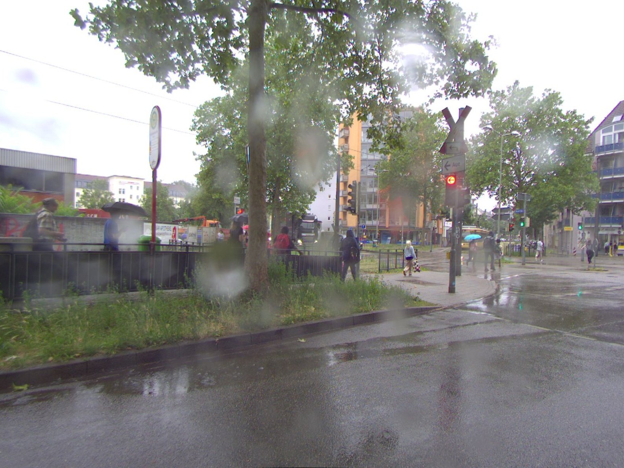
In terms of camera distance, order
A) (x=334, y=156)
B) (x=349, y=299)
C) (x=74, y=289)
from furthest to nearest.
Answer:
(x=334, y=156), (x=349, y=299), (x=74, y=289)

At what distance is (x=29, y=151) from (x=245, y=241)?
18.4 meters

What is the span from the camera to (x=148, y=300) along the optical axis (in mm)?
6707

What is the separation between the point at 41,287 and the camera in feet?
19.9

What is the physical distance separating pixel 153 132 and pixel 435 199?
751 centimetres

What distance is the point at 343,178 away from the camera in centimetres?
7412

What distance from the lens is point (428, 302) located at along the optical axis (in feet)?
27.4

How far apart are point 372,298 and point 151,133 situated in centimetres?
541

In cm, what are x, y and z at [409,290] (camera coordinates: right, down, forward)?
(230, 130, 913)

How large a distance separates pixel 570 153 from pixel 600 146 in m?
12.4

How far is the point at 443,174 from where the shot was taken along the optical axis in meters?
10.8

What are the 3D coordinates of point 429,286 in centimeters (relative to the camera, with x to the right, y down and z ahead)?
(348, 149, 1148)

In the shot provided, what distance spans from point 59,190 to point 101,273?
16.9m

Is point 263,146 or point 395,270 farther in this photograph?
point 395,270

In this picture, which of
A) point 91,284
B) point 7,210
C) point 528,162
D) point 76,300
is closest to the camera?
point 76,300

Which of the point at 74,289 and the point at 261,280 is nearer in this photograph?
the point at 74,289

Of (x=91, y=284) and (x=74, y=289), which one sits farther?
(x=91, y=284)

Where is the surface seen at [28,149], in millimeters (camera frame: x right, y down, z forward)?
(-14330, -4098, 19180)

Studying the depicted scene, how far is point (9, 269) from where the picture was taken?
18.9 feet

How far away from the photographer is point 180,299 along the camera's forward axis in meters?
6.86

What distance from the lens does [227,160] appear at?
26.5m

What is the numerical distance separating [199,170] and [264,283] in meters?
22.0

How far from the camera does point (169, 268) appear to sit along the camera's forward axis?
24.8 feet
